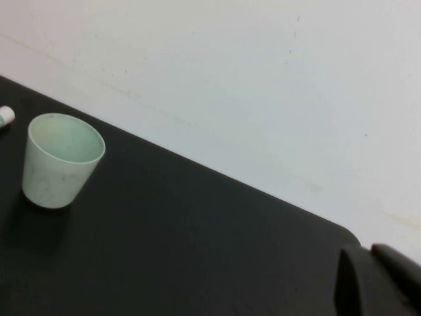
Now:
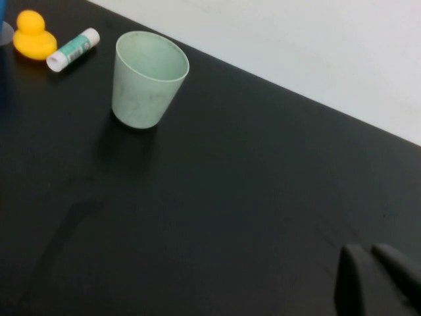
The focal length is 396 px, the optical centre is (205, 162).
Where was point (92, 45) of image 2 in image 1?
[6, 123]
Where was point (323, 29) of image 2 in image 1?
[233, 113]
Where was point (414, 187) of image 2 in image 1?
[320, 257]
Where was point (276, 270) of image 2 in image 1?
out of view
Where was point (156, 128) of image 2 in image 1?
[70, 207]
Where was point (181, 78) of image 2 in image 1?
[97, 160]
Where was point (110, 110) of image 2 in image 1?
[20, 190]
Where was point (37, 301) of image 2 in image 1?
out of view
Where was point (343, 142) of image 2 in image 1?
[255, 215]
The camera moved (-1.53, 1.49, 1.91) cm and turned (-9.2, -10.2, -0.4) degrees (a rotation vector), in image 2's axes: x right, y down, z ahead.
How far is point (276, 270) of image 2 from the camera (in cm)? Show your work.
Same point in image 1: out of view, so can't triangulate
Depth by eye ≈ 41.2 cm
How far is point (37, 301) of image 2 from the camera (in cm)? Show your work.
Same point in image 1: out of view, so can't triangulate
Depth by eye ≈ 31.1 cm
